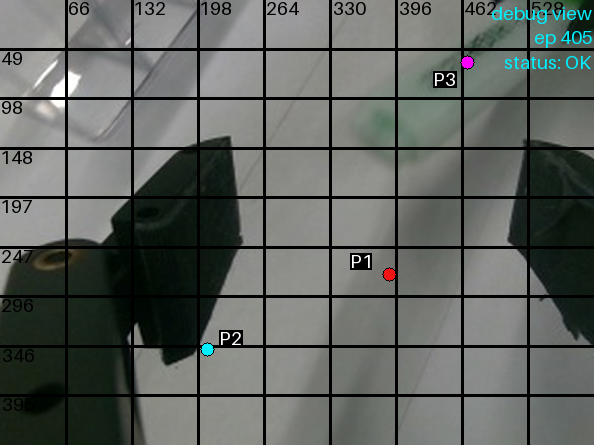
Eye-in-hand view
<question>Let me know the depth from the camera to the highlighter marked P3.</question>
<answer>0.124 meters</answer>
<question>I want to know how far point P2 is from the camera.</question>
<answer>0.165 meters</answer>
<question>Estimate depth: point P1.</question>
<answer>0.157 meters</answer>
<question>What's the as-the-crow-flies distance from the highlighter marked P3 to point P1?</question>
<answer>0.075 meters</answer>
